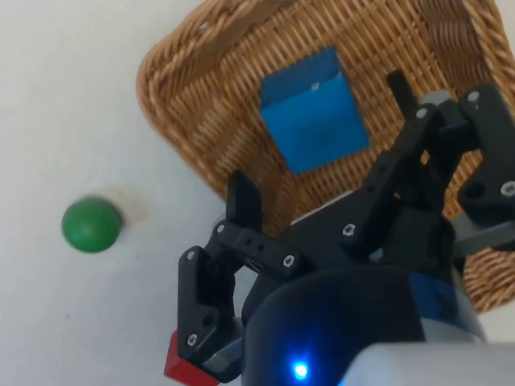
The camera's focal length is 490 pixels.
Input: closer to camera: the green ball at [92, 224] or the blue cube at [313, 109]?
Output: The blue cube
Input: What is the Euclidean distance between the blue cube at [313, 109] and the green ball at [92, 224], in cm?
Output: Approximately 19.8 centimetres
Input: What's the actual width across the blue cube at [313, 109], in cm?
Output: Approximately 5.1 centimetres
